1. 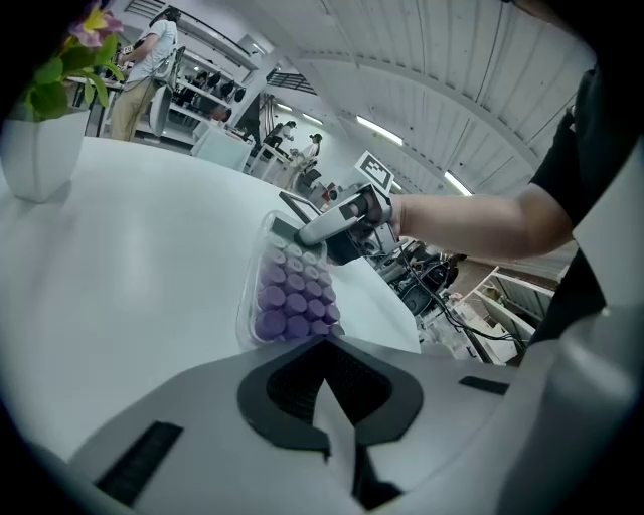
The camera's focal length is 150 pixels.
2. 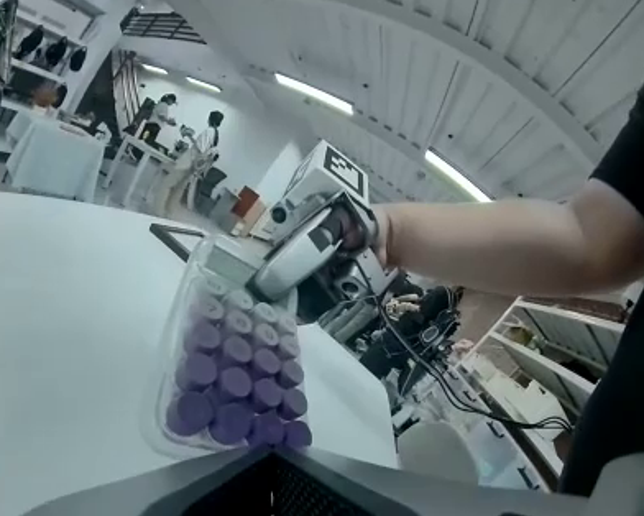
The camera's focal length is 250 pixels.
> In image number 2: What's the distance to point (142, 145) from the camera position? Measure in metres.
2.49 meters
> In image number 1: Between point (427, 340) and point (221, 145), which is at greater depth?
point (427, 340)
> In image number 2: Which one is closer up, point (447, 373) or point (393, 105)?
point (447, 373)
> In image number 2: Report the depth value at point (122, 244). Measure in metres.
0.28 meters
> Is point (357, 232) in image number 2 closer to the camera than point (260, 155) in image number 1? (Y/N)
Y
